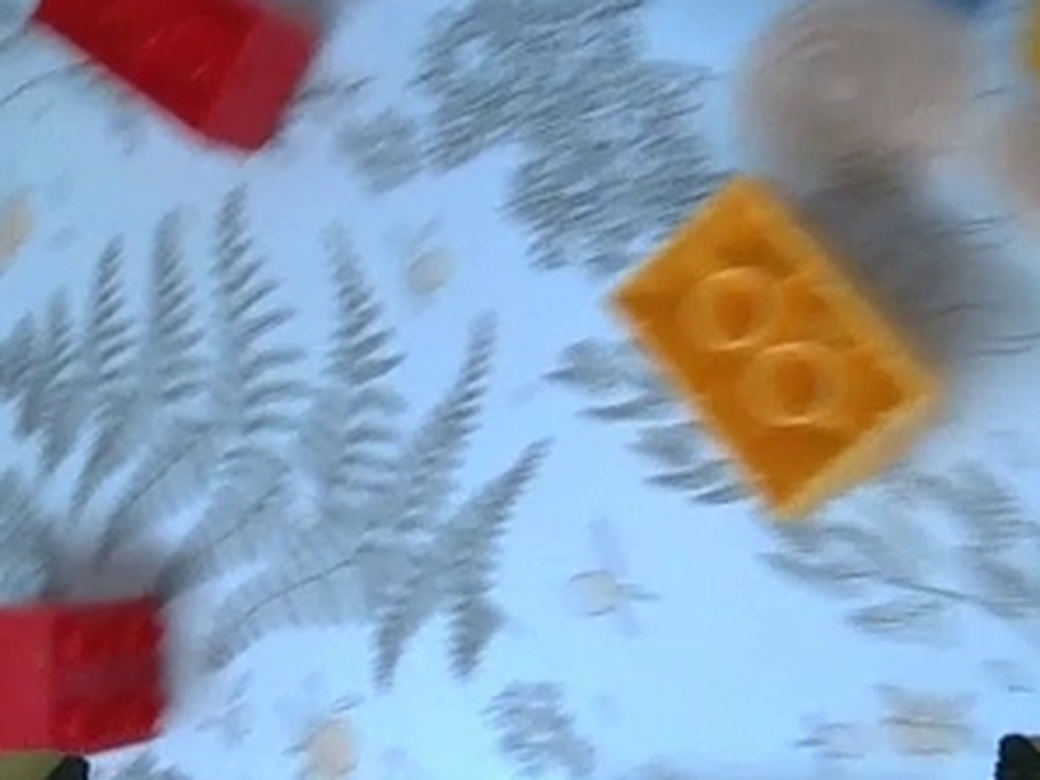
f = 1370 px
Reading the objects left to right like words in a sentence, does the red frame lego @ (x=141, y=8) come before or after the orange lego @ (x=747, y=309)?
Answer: before
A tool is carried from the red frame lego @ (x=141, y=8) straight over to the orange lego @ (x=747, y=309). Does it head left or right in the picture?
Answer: right
